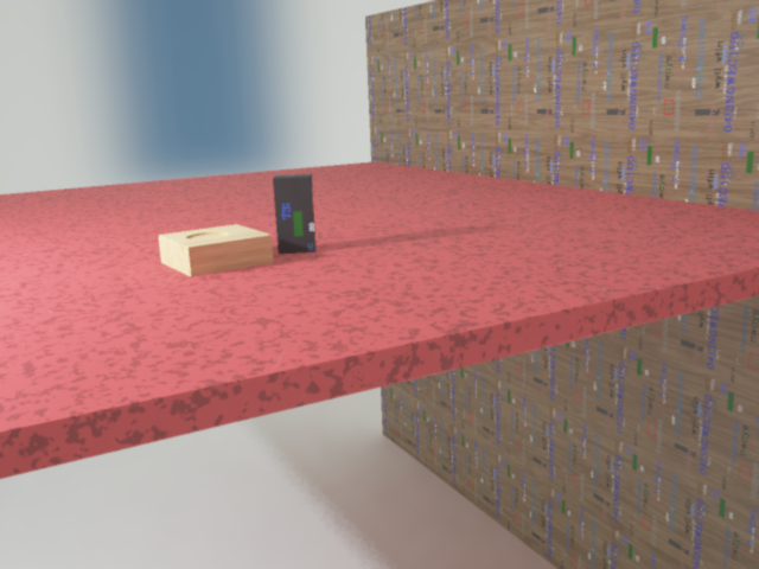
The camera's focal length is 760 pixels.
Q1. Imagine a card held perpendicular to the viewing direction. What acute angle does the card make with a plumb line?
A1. 14 degrees

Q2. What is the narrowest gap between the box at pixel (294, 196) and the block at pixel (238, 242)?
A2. 2.5 cm

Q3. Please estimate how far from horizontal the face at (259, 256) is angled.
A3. 90 degrees

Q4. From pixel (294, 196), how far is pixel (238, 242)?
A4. 10.0 cm

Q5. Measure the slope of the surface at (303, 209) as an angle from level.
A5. 90 degrees

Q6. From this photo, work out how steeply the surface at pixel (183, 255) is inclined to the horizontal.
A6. 90 degrees

